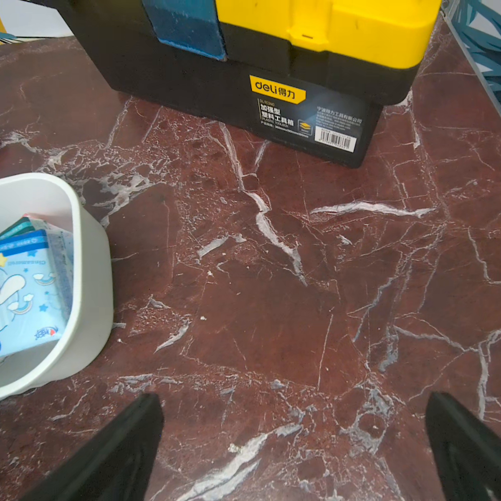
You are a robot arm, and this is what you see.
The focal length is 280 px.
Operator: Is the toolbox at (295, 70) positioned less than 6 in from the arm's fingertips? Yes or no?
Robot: No.
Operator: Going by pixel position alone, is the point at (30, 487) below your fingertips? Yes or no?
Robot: Yes.
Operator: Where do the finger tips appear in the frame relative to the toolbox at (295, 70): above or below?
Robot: Below.
